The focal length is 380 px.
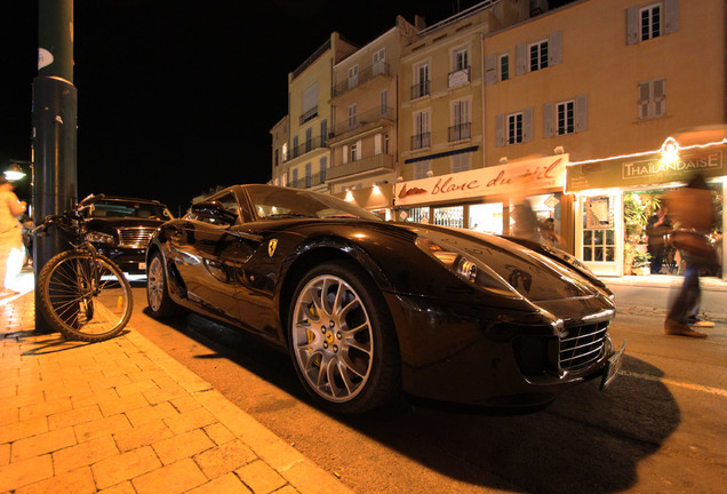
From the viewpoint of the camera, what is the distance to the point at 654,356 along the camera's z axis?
3.18 meters

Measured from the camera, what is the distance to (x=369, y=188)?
20094mm

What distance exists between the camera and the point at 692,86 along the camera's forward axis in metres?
12.5

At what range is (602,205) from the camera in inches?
479

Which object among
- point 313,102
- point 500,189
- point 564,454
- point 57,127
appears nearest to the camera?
point 564,454

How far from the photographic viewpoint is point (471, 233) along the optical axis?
2.41 meters

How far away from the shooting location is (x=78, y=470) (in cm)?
142

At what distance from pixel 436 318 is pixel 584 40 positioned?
17.4 m

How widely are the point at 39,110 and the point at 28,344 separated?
2.01 m

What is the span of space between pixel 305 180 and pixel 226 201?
96.5ft

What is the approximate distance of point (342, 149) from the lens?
27516 millimetres

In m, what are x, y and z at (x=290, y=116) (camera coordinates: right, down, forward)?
(-6.43, -11.60, 33.72)

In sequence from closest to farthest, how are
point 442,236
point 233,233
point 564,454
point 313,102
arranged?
point 564,454
point 442,236
point 233,233
point 313,102

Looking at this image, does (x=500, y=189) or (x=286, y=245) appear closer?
(x=286, y=245)

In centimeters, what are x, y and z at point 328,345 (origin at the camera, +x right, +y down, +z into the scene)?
(-18, 52, 201)

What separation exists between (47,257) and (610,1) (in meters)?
18.3

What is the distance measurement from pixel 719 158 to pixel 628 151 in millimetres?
4029

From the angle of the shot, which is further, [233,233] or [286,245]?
[233,233]

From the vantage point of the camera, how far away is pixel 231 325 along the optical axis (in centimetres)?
271

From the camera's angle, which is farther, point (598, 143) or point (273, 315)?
point (598, 143)

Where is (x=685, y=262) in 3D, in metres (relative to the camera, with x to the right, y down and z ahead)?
(3.53, 0.17, 4.17)

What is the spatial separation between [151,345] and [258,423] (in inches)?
65.3

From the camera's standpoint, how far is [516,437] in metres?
1.80
